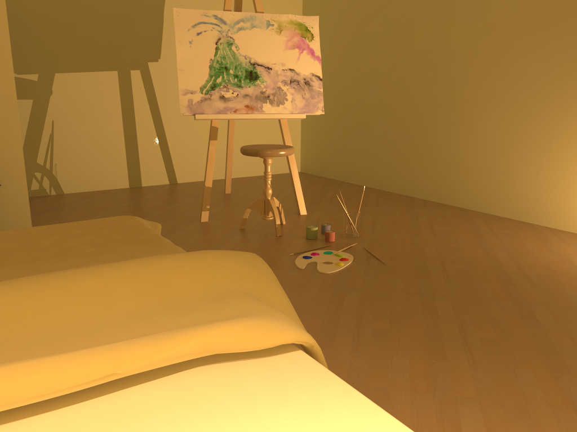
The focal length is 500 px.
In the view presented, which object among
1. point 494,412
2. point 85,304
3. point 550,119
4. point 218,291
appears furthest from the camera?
point 550,119

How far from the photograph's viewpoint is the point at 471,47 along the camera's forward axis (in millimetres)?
3761

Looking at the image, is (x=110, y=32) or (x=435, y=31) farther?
(x=110, y=32)

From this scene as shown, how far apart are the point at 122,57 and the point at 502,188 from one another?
3.42 metres

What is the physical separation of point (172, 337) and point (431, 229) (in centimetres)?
276

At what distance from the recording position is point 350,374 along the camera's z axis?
1602mm

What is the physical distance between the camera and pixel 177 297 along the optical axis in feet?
3.67

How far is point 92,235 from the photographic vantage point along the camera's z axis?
63.2 inches

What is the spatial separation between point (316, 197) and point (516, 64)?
6.08 feet

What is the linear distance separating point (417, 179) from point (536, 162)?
109 centimetres

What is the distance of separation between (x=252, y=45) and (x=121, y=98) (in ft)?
5.44

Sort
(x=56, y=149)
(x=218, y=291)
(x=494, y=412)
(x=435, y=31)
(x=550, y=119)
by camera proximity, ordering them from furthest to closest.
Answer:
(x=56, y=149), (x=435, y=31), (x=550, y=119), (x=494, y=412), (x=218, y=291)

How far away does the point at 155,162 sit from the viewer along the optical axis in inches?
192

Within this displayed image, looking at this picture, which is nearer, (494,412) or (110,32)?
(494,412)

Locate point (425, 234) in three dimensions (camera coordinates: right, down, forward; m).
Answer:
(0.89, 0.12, 3.24)

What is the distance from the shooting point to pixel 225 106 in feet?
11.4

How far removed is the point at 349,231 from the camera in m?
3.13

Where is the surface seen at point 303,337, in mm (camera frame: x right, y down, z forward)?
(30, 234, 962)

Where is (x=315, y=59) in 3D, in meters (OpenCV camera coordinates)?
(0.20, -1.15, 3.68)

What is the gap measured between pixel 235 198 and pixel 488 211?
2.06 metres

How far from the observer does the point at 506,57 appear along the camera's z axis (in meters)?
3.54

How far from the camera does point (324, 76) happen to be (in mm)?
5268
